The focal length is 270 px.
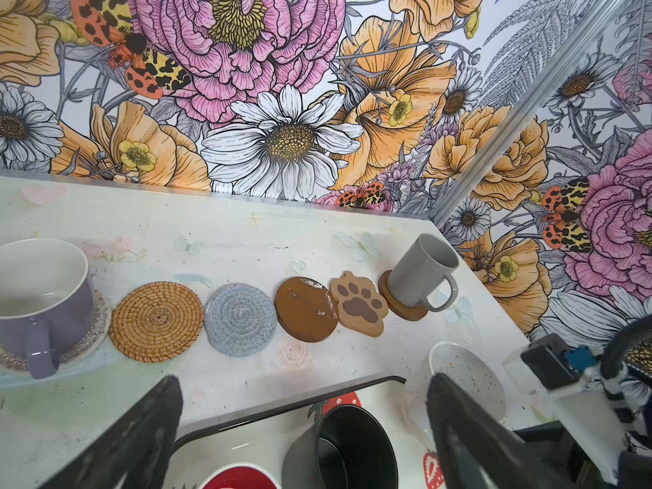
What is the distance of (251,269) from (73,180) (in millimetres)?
346

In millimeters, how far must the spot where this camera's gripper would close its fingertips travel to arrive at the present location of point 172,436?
44

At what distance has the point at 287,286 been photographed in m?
0.462

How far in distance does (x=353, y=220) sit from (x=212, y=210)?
34.7 centimetres

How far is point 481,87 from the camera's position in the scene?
65.8 centimetres

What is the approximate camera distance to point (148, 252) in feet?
1.338

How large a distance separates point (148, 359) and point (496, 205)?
87.1 centimetres

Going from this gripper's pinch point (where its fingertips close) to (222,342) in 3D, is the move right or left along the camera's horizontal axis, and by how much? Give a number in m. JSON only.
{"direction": "left", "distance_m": 0.131}

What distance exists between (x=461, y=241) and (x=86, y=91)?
0.957 meters

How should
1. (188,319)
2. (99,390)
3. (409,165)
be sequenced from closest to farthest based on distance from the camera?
(99,390)
(188,319)
(409,165)

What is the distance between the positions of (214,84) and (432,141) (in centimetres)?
53.5

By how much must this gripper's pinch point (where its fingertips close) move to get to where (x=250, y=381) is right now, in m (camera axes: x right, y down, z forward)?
(-0.090, 0.115, 0.253)

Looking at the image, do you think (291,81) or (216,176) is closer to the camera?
(291,81)

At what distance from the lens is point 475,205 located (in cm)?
85.3

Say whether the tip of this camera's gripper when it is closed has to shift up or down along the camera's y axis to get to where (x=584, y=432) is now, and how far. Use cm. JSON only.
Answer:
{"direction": "down", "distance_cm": 8.9}

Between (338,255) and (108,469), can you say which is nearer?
(108,469)

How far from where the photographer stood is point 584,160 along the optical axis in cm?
64.5

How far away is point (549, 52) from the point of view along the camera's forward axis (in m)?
0.659

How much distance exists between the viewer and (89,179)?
0.465m

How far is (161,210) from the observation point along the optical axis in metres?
0.473

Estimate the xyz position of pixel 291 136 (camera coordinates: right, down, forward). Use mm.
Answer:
(-75, -211, 564)

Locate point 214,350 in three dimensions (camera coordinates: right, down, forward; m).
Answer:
(-0.148, 0.129, 0.354)

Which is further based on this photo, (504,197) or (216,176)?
(504,197)

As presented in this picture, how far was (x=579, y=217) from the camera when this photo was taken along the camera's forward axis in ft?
2.139

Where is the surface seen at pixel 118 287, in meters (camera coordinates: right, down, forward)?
(-0.282, 0.055, 0.354)

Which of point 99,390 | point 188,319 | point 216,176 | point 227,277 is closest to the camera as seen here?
point 99,390

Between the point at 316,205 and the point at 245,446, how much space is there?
0.518 meters
